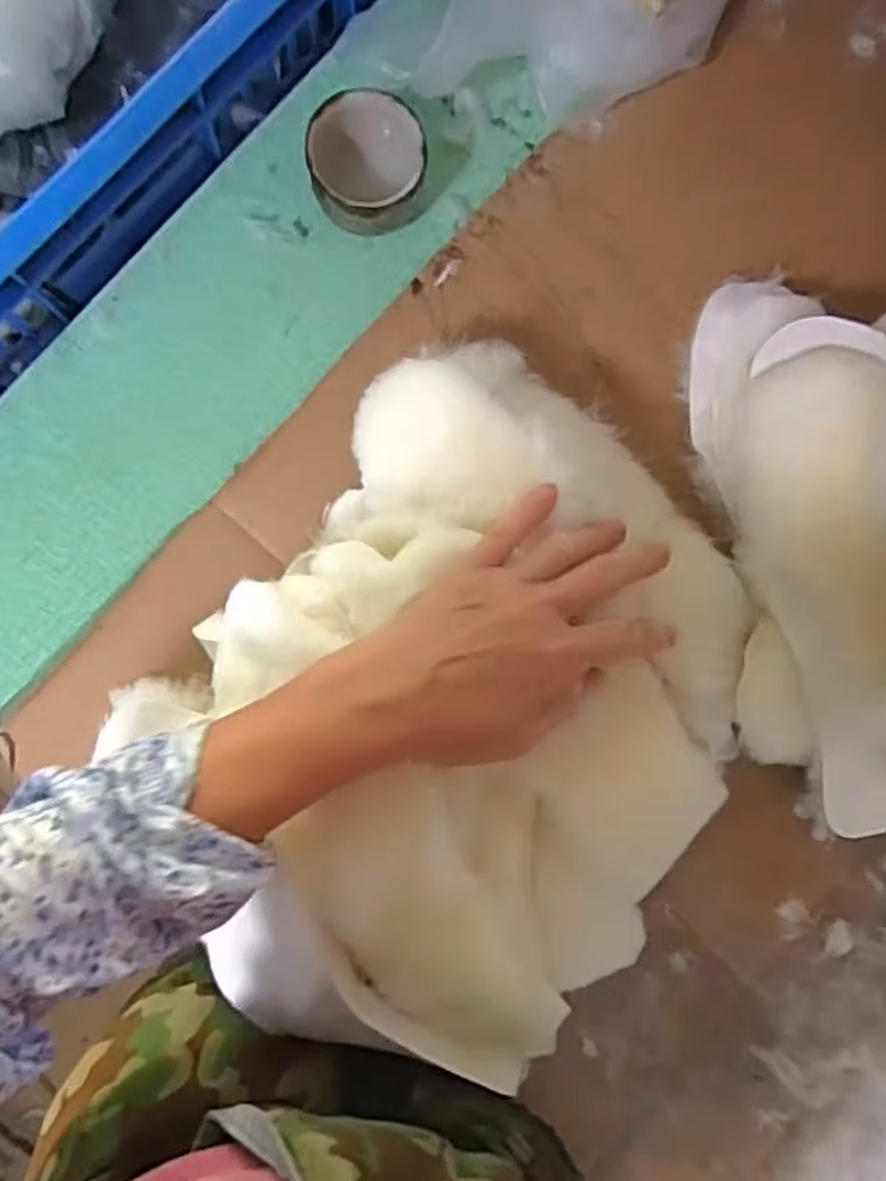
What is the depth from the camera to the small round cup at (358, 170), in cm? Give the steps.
Edges: (366, 88), (366, 235)
True size across the view ≈ 8.2 cm
Size in the image = 235 - 88 = 147 px
Focal length ≈ 790 px
Depth = focal length · true size / size in the image = 790 · 8.2 / 147 = 44.1 cm
